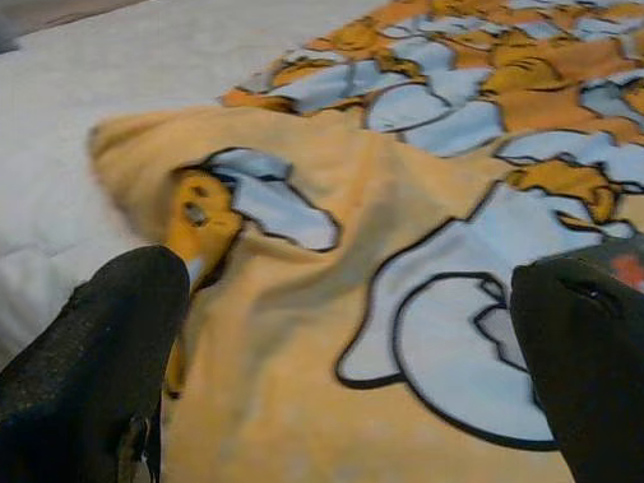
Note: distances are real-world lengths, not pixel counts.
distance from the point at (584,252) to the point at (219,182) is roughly 264 millimeters
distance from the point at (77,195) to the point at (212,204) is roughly 241 millimeters
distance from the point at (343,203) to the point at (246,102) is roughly 340 millimeters
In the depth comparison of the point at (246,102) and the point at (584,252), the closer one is the point at (584,252).
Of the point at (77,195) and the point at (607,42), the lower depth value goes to the point at (77,195).
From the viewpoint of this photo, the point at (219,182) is 393 millimeters away.
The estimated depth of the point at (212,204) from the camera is 378 millimeters.
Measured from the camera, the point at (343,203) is 405 millimeters away.
